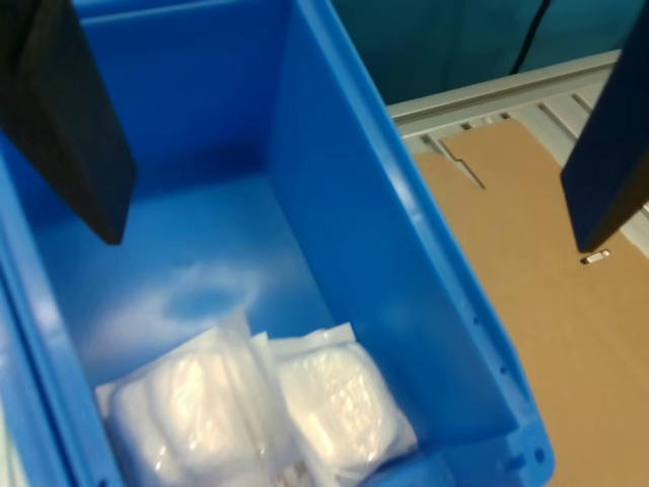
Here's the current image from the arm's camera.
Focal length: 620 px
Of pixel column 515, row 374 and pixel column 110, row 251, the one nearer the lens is pixel column 515, row 374.
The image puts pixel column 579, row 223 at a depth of 0.11 meters.
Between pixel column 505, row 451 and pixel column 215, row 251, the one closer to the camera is pixel column 505, row 451.
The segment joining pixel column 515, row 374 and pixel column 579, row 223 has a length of 0.13 meters.
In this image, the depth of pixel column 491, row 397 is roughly 0.23 meters.
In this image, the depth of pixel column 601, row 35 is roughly 0.70 meters.
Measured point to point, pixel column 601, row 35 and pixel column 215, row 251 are 0.56 meters apart.
